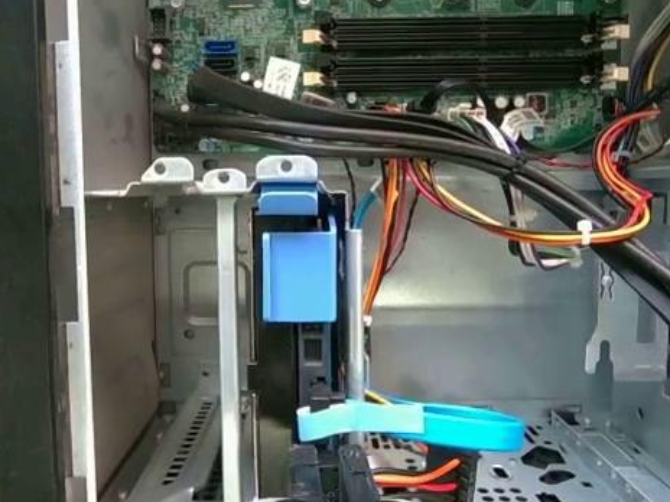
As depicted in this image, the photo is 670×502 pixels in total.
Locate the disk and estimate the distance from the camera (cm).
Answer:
(298, 276), 16.5 cm

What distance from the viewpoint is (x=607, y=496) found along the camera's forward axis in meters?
0.25

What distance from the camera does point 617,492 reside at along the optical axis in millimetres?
252

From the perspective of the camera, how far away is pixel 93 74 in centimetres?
22.1

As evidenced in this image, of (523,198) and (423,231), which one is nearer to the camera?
(523,198)

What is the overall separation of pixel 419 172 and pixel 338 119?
0.142ft

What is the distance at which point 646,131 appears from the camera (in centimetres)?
30.4

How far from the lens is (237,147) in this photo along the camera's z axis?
298 mm

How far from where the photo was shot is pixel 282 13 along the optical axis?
0.29 meters

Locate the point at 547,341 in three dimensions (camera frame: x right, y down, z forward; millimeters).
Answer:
(120, 51, 335)

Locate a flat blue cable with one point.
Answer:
(413, 424)

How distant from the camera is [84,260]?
0.499 feet

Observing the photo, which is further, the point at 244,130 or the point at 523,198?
the point at 523,198

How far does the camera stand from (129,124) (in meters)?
0.26

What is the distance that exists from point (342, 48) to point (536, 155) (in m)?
0.11

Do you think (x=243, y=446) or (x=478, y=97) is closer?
(x=243, y=446)

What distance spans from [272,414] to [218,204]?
0.215 ft

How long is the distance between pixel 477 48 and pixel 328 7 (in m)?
0.08

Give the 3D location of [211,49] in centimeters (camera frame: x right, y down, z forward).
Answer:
(-6.4, -10.4, 28.6)
